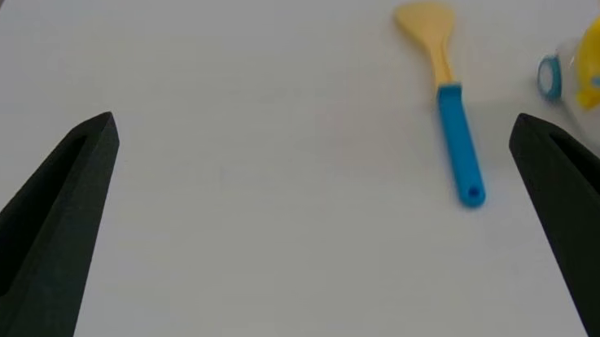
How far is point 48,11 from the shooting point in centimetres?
42.9

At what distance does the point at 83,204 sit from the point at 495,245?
0.232 meters

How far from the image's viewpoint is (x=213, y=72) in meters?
0.368

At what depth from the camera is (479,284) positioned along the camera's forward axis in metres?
0.265

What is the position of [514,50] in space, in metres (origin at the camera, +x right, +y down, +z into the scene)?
(0.144, -0.080, 0.355)

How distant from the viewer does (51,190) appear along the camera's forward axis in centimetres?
9.3

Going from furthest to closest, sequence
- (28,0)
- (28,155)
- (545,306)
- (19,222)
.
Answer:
(28,0) > (28,155) > (545,306) > (19,222)

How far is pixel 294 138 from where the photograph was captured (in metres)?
0.328

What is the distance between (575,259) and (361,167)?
215 mm

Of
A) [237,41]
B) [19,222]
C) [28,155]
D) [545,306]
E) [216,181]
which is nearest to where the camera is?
[19,222]

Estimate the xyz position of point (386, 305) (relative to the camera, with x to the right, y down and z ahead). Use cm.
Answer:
(4.2, 6.8, 26.3)

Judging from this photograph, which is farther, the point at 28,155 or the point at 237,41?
the point at 237,41

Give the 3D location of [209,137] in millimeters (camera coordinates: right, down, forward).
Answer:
(-58, -20, 335)

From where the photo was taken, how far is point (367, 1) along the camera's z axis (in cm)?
39.9

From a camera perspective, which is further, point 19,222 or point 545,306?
point 545,306

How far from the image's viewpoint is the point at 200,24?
1.315ft

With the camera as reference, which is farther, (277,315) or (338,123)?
(338,123)

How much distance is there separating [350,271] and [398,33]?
18.5 cm

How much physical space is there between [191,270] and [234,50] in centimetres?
17.2

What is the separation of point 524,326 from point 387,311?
0.063 meters

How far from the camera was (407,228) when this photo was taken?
0.938 ft

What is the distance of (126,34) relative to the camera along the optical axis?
1.316 feet

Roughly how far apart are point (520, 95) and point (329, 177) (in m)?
0.134
